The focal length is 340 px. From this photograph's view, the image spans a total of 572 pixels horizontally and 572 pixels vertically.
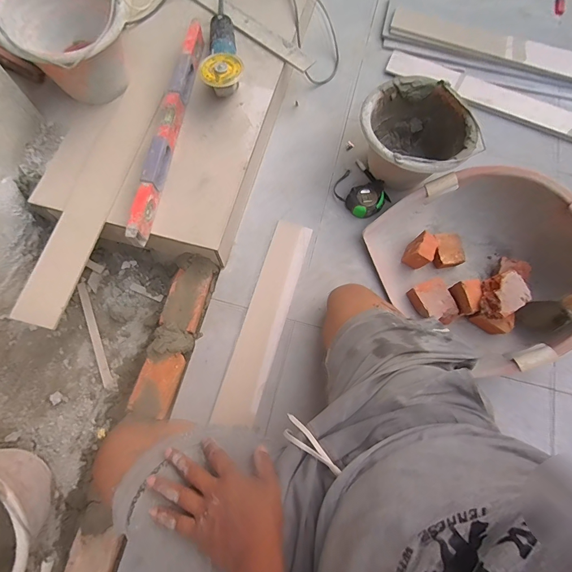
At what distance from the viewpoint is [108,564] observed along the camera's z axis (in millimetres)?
612

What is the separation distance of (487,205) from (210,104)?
2.277 feet

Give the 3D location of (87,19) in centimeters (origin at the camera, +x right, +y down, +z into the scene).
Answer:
(-46.3, -62.0, 78.5)

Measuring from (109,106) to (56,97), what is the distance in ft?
0.459

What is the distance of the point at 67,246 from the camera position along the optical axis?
697mm

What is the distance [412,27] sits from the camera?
3.232 ft

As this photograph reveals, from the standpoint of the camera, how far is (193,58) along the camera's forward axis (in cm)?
79.8

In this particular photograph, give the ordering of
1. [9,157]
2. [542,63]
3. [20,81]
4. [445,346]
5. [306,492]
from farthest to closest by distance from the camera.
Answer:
[542,63] > [20,81] > [9,157] > [445,346] > [306,492]

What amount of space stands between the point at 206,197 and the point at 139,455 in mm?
509

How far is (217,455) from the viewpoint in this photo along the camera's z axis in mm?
427

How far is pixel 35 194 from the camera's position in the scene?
725mm

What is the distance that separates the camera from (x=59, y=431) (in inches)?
28.87

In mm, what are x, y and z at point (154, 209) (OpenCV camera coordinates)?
(-280, -161, 716)

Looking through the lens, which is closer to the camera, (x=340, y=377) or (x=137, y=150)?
(x=340, y=377)

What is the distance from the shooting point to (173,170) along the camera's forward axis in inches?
29.33

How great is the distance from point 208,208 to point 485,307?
61.9 cm

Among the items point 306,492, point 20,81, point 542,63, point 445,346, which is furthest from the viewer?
point 542,63

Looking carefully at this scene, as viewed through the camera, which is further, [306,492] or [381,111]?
[381,111]

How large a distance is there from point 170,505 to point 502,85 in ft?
4.236

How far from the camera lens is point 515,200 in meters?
0.753

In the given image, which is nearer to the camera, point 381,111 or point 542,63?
point 381,111

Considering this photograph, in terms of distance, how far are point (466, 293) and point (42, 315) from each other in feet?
2.800

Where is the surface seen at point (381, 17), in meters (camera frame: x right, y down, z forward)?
(0.288, -0.805, 1.013)
